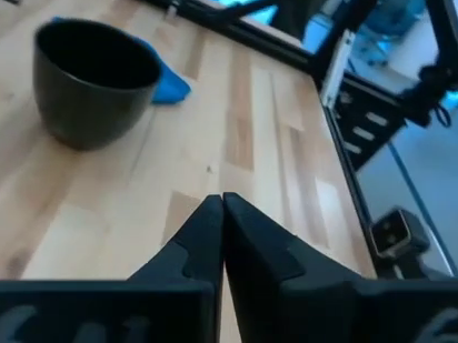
What's the actual width across the black mug, in cm? Answer in a sentence.
The span of the black mug from edge to edge is 9.7 cm.
The black mug — depth, in cm? Answer in a sentence.
Along the camera's viewing axis, the black mug is 35.9 cm out.
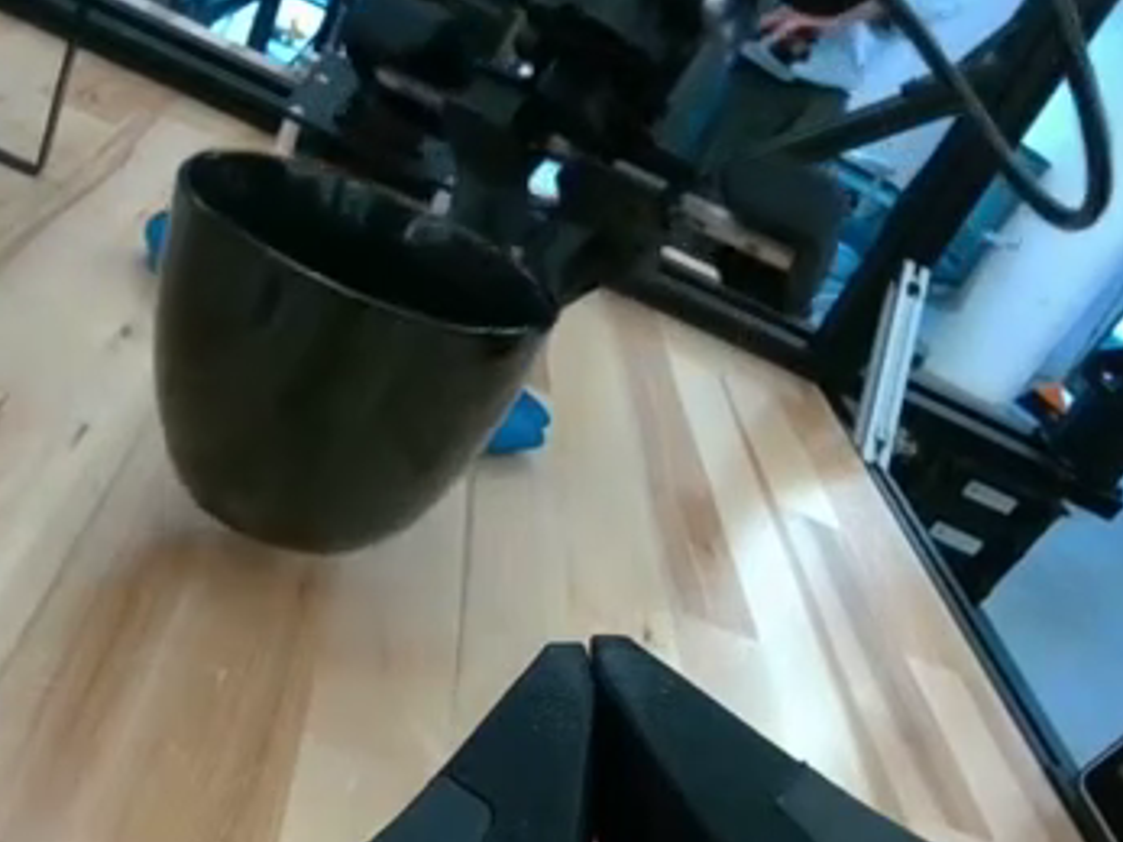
The black mug — depth, in cm? Answer in a sentence.
Along the camera's viewing axis, the black mug is 26.4 cm out.
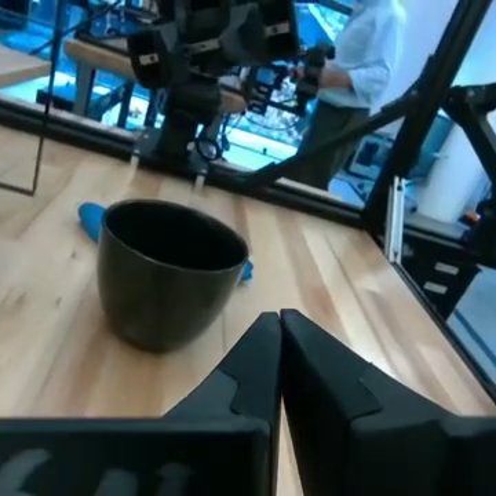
The black mug — depth, in cm? Answer in a sentence.
Along the camera's viewing axis, the black mug is 28.9 cm out.
